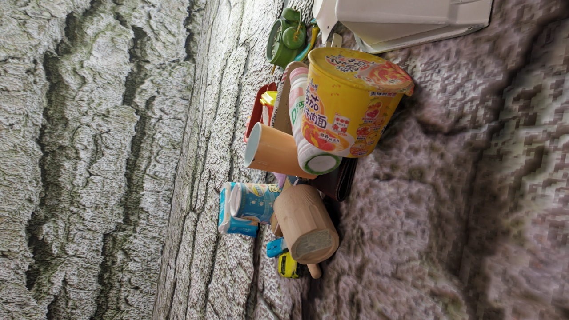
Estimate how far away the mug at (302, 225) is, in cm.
66.9
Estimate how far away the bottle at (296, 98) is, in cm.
66.8
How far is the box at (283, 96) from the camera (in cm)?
78.8
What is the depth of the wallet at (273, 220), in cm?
76.5
